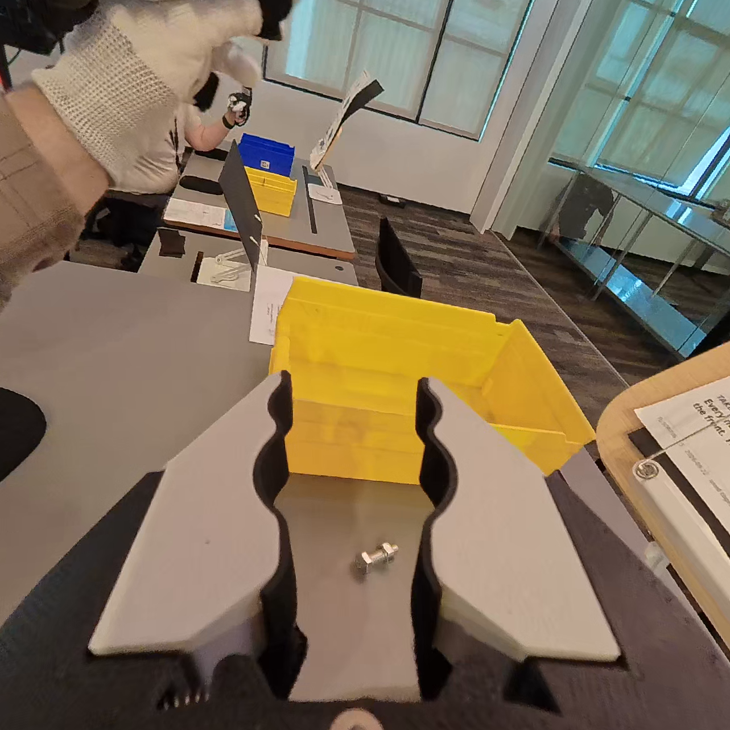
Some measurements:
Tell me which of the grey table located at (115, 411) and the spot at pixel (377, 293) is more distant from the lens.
spot at pixel (377, 293)
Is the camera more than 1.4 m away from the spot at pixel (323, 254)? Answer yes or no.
yes
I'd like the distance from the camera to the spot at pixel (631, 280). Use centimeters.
472
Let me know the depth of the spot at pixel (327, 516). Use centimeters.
39
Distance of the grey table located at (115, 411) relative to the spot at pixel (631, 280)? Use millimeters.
5215
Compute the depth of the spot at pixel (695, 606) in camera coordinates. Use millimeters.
431
